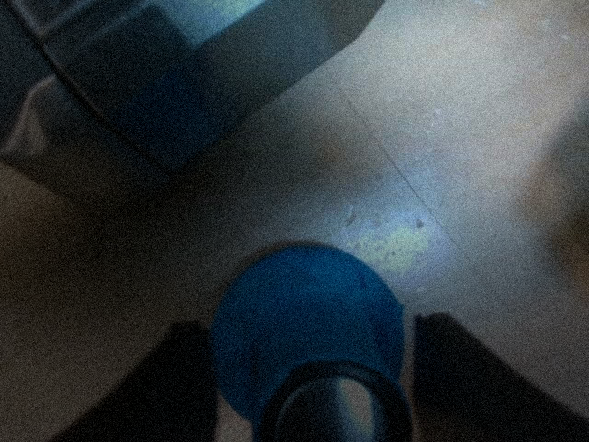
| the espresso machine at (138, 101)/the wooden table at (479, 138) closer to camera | espresso machine |
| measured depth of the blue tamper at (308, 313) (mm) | 117 |
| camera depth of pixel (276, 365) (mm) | 91 |
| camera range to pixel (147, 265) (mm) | 151 |
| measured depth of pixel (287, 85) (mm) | 133 |
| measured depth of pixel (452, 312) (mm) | 157 |
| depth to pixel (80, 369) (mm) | 151 |
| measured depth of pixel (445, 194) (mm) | 156 |
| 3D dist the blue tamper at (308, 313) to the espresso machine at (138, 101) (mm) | 53 |
